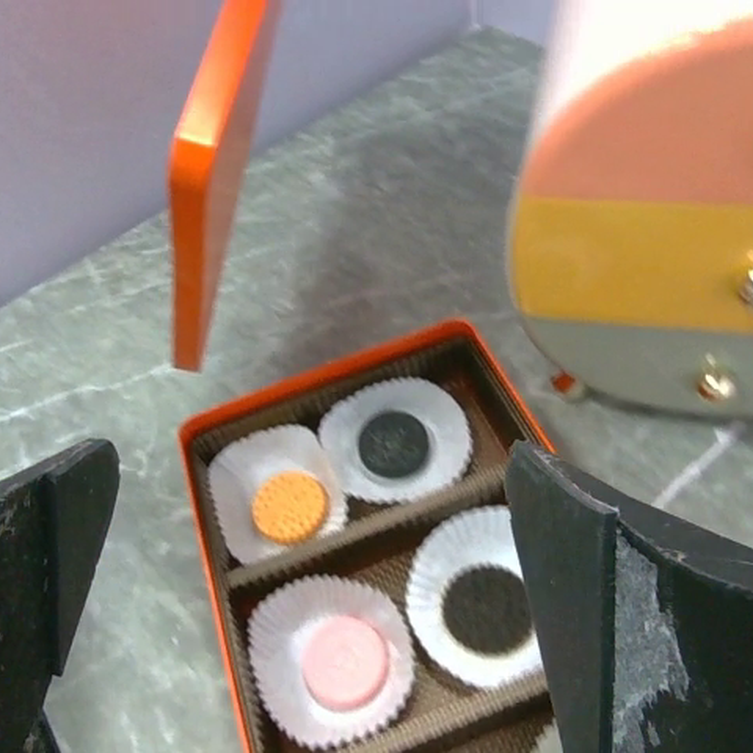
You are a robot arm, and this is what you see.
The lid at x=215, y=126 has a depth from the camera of 26.8 cm.
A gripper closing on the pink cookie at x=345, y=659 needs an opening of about 4.6 cm.
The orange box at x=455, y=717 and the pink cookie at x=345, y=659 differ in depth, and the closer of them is the orange box.
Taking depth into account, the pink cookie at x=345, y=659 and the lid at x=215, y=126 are 27.2 cm apart.
